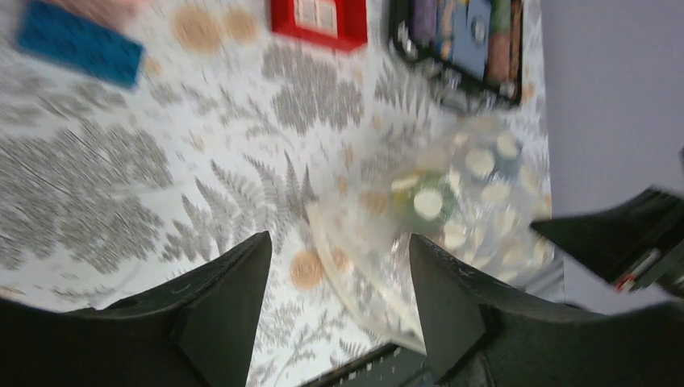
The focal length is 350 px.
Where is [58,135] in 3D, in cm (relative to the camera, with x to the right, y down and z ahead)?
(-19.1, -4.2, 22.9)

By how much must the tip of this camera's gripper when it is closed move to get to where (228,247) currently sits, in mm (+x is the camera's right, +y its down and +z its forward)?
(-98, 25, 152)

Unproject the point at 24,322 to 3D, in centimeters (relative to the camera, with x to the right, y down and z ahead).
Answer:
(-3.6, 1.4, 3.9)

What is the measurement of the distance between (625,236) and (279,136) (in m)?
0.34

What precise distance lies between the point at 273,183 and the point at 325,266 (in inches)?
4.13

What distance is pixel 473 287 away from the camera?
3.37 inches

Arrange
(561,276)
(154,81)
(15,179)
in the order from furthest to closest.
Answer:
(561,276) > (154,81) > (15,179)

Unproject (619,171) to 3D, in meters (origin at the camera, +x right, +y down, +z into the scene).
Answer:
(0.546, -0.051, 0.679)

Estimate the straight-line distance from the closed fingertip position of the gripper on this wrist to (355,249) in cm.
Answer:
24.8

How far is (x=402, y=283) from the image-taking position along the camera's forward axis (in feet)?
1.44

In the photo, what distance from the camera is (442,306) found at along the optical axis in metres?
0.10

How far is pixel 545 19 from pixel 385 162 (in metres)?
0.63

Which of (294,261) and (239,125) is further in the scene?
(294,261)

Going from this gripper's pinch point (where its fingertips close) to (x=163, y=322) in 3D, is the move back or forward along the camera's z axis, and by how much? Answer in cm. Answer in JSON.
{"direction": "back", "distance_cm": 8.7}

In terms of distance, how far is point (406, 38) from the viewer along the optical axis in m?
0.41

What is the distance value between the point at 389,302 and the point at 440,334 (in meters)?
0.34

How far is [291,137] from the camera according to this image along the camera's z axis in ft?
1.12

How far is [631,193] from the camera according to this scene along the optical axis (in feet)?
2.18

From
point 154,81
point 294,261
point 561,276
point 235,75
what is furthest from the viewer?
point 561,276

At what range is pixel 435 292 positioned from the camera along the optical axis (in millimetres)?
108

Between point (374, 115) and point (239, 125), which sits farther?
point (374, 115)

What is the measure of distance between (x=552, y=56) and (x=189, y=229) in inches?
32.60

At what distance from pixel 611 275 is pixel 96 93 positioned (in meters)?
0.46

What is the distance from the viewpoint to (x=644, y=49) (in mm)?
643

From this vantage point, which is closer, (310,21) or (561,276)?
(310,21)

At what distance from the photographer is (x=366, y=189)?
40.6 cm

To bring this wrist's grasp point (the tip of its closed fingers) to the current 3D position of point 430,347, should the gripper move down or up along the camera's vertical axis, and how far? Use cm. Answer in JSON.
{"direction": "down", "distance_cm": 3.1}
